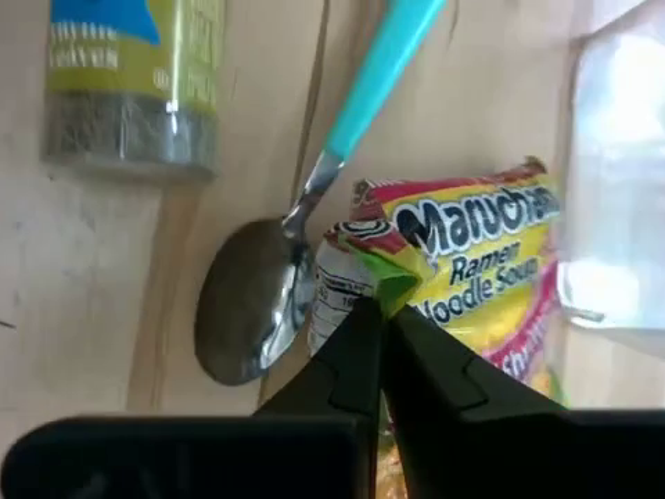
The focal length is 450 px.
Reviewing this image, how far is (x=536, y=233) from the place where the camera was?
15.2 cm

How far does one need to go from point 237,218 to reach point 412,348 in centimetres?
9.6

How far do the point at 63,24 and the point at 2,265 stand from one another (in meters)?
0.075

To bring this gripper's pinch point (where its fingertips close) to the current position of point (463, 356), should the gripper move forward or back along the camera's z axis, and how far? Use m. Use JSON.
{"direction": "back", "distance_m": 0.033}

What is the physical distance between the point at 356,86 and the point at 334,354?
0.385 ft

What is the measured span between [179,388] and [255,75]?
11.2 cm

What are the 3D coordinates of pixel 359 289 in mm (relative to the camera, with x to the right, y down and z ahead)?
(7, 10, 112)

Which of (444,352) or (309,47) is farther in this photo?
(309,47)

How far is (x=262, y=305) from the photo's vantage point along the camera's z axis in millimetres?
144

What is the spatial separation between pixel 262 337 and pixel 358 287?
4.6cm

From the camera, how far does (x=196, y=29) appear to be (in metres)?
0.118

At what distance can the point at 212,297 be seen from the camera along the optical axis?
0.477 feet

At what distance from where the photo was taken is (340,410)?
0.060m

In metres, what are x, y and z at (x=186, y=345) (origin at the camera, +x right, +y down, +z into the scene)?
(-0.050, 0.033, 0.155)

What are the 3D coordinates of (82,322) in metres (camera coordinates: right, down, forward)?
(-0.079, 0.023, 0.145)

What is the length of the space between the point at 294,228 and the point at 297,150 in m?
0.029

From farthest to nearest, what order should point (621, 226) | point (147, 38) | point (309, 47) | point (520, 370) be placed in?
point (621, 226), point (309, 47), point (520, 370), point (147, 38)

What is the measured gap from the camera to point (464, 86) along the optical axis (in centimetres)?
19.1

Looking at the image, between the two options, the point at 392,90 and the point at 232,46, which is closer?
the point at 232,46

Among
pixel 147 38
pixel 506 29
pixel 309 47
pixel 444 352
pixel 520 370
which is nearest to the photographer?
pixel 444 352

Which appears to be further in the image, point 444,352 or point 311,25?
point 311,25

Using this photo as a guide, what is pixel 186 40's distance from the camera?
11.5 cm

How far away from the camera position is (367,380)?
68 mm

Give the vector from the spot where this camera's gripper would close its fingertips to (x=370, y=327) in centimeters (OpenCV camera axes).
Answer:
(-0.6, -0.2, -1.9)

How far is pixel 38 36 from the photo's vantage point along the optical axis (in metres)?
0.139

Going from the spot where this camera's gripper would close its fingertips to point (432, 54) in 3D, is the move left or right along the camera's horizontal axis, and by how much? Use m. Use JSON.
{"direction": "right", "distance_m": 0.028}

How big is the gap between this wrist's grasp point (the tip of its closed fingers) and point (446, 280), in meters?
0.023
